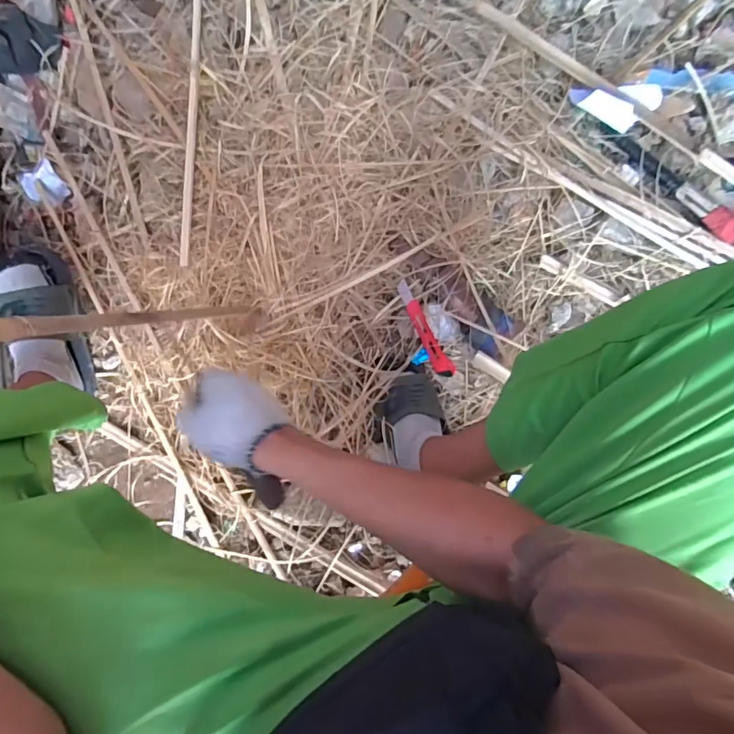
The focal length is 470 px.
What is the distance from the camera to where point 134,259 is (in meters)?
0.788

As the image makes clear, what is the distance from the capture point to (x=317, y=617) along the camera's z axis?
1.468ft

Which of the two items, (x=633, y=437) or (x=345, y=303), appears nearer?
(x=633, y=437)

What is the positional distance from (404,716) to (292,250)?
65.8 centimetres

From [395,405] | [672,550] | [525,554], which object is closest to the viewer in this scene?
[525,554]

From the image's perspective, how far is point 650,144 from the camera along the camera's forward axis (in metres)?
0.860

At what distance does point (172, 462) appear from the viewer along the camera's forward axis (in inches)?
30.36

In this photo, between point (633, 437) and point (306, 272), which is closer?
point (633, 437)

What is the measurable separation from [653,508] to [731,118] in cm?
82.4

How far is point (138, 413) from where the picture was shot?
0.786 m

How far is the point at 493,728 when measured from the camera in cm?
20.8

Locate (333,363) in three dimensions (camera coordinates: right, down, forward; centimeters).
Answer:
(-5.5, -0.6, 76.3)

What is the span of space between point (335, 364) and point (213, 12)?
656 mm

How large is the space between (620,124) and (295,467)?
2.684 feet

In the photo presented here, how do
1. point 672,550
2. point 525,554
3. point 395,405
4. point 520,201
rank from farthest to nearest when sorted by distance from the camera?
point 520,201, point 395,405, point 672,550, point 525,554

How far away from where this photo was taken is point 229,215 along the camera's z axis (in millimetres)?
789

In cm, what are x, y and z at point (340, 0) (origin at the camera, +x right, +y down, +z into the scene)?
(-4.7, -65.6, 84.3)

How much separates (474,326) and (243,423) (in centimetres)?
42.9

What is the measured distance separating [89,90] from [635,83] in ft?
3.238

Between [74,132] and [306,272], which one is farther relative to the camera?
[74,132]

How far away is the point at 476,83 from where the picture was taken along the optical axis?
807 mm

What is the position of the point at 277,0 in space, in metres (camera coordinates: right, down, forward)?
(-0.159, -0.652, 0.838)

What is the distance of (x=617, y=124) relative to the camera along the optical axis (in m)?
0.821
